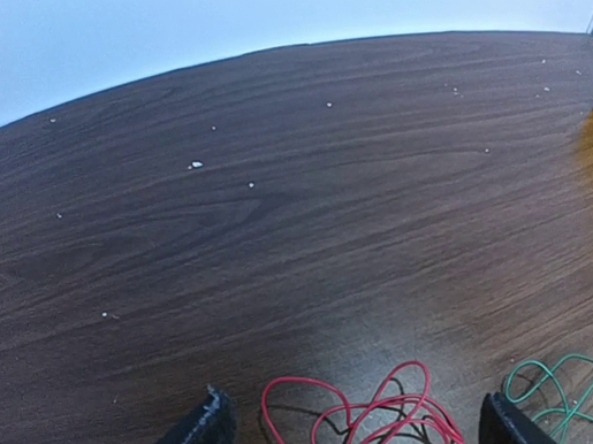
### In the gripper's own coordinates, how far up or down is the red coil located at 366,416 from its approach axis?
9.2 centimetres down

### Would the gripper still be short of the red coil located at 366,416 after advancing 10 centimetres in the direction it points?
no

